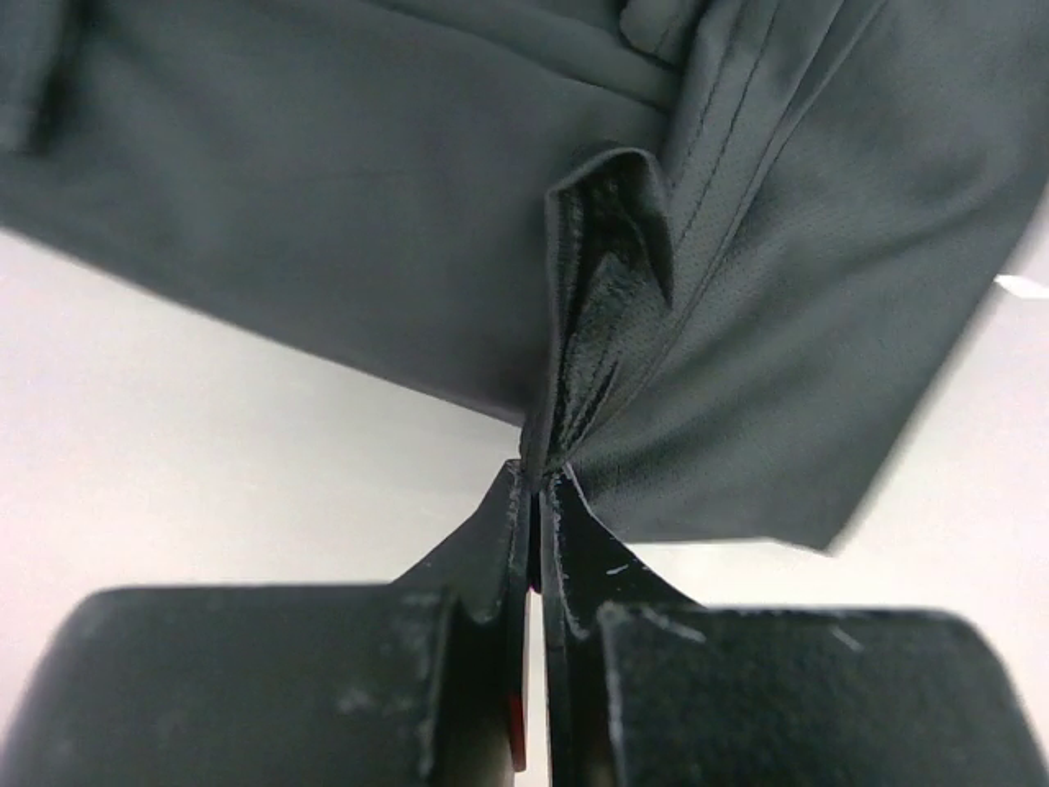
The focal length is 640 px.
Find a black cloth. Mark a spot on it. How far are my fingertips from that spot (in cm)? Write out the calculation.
Where the fingertips would meet: pixel (536, 477), depth: about 14.9 cm
Black cloth: pixel (694, 238), depth: about 16.9 cm
Ahead = object depth - fingertip depth = 16.9 - 14.9 = 2.0 cm
Right of the fingertips: about 4.2 cm
Down from the fingertips: about -6.0 cm
Distance = sqrt(ahead^2 + right^2 + down^2) = sqrt(2.0^2 + 4.2^2 + (-6.0)^2) = 7.6 cm
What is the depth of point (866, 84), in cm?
16.2
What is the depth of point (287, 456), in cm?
21.6
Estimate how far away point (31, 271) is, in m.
0.21
